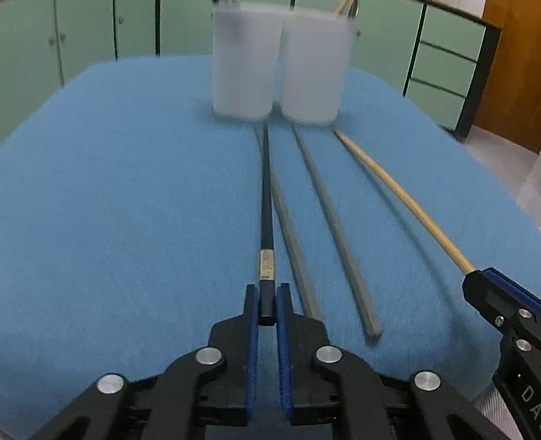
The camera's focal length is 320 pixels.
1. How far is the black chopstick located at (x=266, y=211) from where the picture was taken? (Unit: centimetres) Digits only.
19.3
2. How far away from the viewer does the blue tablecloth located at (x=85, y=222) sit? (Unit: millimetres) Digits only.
188
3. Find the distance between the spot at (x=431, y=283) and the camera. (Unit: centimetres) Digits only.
18.1
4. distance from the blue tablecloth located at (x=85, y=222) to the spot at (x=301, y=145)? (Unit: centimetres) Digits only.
19.8
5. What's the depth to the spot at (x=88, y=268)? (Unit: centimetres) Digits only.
16.1
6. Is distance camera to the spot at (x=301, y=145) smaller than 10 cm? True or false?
false
